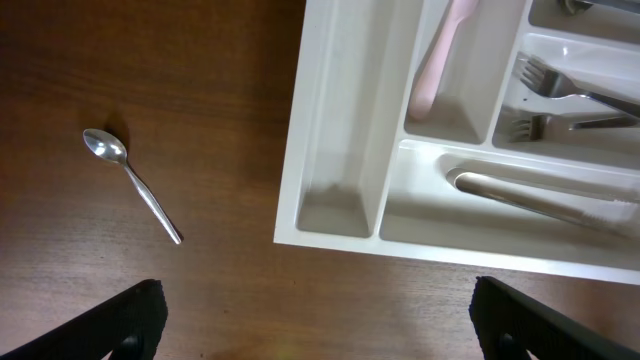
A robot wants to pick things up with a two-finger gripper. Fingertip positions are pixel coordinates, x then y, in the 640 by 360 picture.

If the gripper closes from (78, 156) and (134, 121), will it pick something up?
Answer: Yes

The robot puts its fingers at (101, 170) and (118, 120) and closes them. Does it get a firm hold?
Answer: Yes

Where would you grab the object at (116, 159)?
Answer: [[89, 154], [131, 135]]

